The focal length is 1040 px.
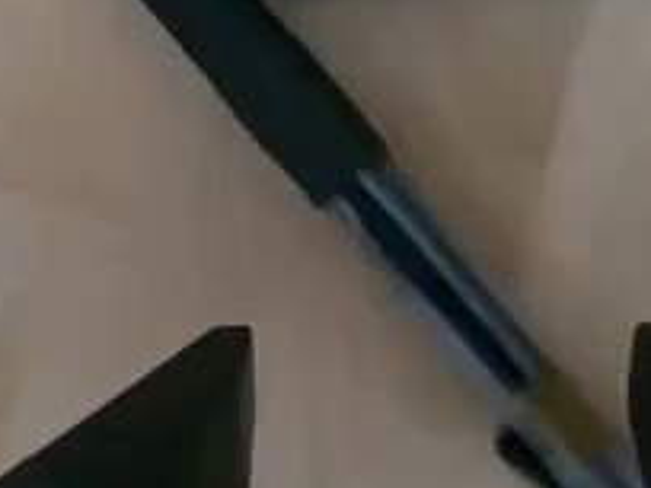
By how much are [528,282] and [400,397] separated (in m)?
0.020

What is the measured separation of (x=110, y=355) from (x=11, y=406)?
0.016 meters

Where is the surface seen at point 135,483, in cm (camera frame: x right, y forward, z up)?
(-1.3, 7.1, -1.6)

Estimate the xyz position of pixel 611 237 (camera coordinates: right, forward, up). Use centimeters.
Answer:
(3.2, 11.6, 0.1)

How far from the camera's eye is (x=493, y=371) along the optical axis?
0.118 m

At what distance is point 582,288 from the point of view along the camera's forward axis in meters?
0.117

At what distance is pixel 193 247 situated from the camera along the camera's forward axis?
127 millimetres

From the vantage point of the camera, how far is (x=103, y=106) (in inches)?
5.02

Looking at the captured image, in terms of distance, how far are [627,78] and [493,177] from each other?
0.019 metres

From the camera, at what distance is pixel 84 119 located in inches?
5.05

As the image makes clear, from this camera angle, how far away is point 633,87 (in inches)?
4.47

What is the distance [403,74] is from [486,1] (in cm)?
1.3

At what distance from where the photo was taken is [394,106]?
120mm

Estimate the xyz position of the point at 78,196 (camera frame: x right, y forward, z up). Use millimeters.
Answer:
(-31, 130, 6)

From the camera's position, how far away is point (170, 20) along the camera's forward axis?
11.7 centimetres

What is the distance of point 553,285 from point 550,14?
0.031 meters

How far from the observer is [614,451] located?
4.68 inches
